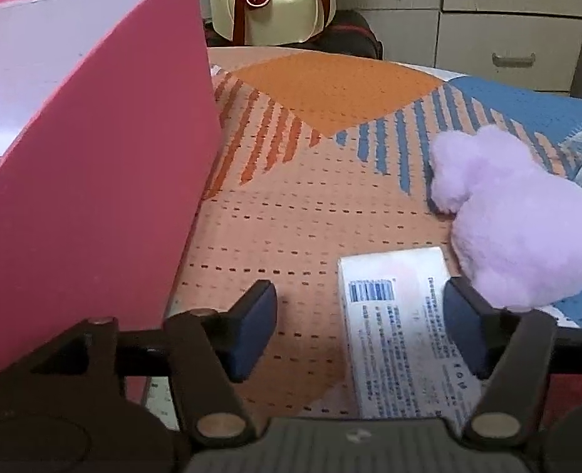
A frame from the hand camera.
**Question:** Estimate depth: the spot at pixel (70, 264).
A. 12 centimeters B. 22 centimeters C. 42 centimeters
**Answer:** A

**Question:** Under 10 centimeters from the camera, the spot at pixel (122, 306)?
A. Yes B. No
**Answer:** B

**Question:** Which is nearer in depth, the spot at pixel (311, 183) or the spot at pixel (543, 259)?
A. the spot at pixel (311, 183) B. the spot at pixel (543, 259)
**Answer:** B

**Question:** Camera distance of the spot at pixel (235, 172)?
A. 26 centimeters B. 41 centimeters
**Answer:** A

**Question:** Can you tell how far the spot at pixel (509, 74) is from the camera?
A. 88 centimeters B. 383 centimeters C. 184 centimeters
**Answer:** A

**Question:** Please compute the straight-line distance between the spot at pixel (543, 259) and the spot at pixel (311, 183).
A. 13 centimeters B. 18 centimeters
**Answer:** A

